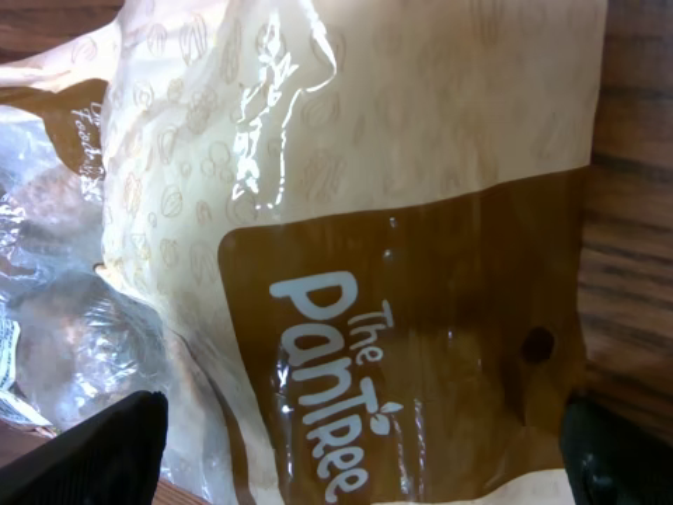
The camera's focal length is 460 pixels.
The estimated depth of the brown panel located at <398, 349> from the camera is 7.8 cm.
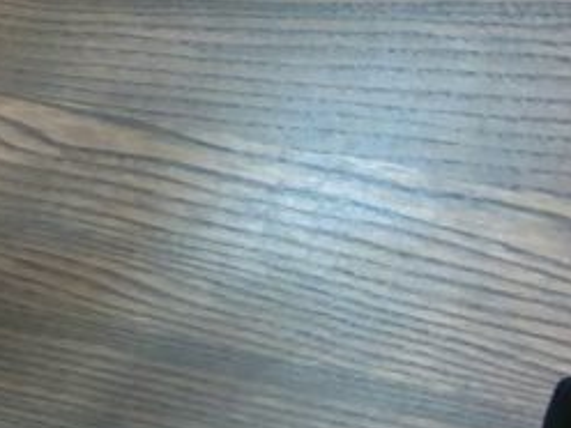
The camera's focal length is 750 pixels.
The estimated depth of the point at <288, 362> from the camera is 26.7 cm.
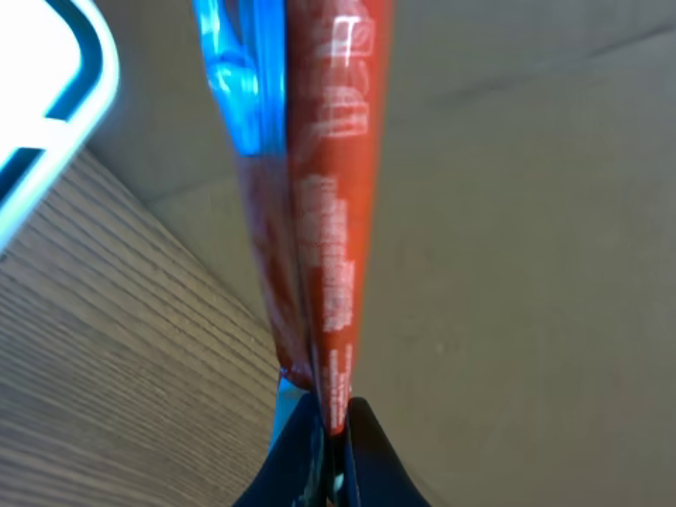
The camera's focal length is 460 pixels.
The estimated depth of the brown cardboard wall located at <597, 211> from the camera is 22.5 cm.
